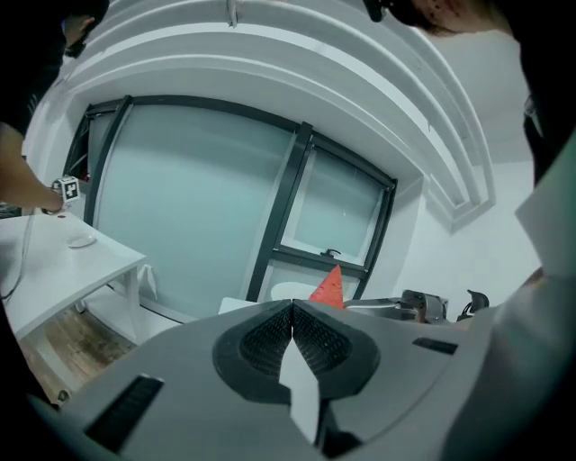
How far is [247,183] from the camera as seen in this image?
2.741 feet

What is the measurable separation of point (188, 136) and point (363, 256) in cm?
164.3

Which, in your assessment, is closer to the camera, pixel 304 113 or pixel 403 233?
pixel 304 113

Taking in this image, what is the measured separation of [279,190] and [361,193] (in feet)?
2.223

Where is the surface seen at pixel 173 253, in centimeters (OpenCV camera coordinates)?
(-81.0, 16.1, 78.0)

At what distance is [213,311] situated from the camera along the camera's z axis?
2.877ft

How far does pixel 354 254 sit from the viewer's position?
1.053 meters

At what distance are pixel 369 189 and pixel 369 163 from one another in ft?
0.701

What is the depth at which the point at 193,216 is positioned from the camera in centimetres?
78.9

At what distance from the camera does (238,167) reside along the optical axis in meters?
0.815

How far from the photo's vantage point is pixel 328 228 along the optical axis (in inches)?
38.50

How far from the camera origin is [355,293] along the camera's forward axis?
1.082 m

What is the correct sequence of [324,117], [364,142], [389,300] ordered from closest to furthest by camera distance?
[389,300]
[324,117]
[364,142]

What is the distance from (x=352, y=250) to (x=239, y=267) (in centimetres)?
87.4

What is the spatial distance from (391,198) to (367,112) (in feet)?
2.328

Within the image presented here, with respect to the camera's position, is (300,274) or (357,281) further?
(357,281)

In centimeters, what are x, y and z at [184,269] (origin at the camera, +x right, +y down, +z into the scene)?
(-74.2, 27.8, 80.6)

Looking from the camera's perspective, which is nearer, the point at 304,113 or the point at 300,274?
the point at 304,113

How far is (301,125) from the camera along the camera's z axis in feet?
2.515

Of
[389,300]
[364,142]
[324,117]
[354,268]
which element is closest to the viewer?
[389,300]

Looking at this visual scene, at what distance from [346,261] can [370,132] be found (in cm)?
93.1

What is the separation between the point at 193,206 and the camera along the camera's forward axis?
0.782 meters

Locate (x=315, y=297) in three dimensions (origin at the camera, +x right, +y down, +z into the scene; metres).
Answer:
(0.034, 0.085, 0.160)
